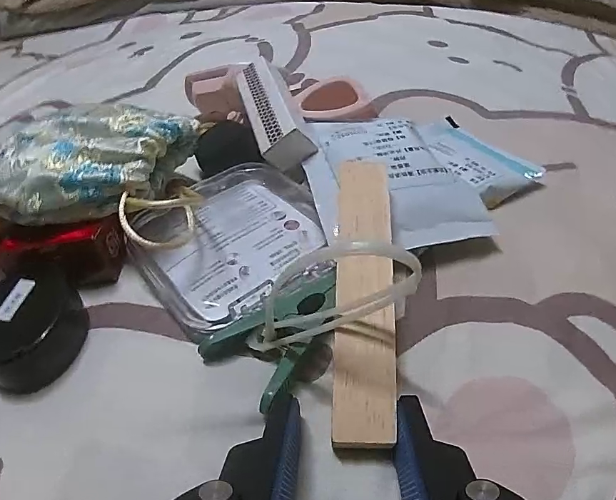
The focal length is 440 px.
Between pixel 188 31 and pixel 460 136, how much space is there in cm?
36.7

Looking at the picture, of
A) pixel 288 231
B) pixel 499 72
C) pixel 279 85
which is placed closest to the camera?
pixel 288 231

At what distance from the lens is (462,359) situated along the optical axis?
0.13 metres

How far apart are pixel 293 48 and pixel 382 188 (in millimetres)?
255

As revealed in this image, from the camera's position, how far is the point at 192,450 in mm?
111

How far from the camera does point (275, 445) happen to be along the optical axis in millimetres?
90

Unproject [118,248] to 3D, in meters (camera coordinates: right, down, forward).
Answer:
(-0.075, -0.002, 0.164)

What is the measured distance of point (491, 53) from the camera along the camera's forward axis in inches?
13.69

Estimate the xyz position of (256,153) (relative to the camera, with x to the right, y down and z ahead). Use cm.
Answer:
(-2.4, -4.4, 19.7)

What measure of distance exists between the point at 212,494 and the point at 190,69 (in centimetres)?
34.2

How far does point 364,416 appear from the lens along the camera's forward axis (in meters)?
0.11

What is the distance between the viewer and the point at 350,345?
0.395 ft

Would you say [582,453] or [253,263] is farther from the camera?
[253,263]

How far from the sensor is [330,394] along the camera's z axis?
0.403 ft

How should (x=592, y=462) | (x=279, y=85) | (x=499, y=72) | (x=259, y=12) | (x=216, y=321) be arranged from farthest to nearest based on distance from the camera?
(x=259, y=12)
(x=499, y=72)
(x=279, y=85)
(x=216, y=321)
(x=592, y=462)

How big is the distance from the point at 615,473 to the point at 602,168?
0.592 ft

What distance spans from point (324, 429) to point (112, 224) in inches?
4.29

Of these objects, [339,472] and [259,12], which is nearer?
[339,472]

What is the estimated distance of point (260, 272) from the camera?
0.502ft

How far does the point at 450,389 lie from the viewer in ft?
0.40

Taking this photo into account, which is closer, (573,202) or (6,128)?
(573,202)

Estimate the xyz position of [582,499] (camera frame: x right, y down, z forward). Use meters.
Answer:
(0.074, 0.067, 0.088)

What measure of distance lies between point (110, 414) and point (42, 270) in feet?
0.22
